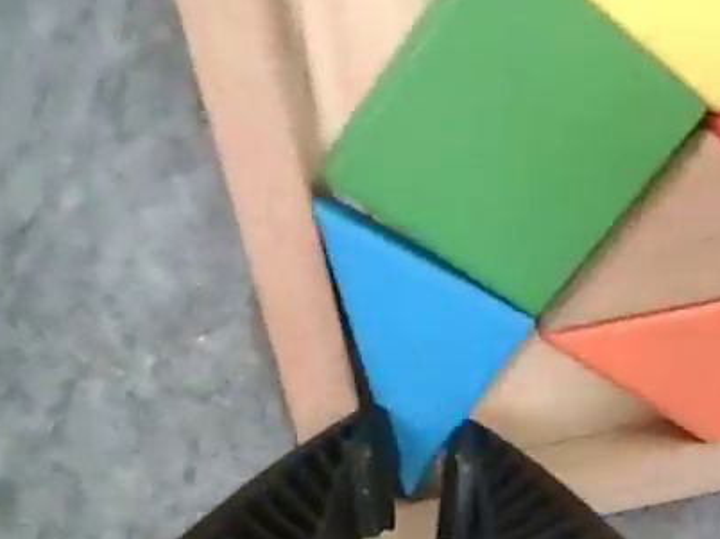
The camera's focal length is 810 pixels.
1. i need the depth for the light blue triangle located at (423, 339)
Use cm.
11.3
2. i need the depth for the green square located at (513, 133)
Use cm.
10.2
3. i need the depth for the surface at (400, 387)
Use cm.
11.7
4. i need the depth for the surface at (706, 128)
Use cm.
10.0
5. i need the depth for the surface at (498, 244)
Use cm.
10.8
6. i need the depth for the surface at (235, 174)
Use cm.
10.4
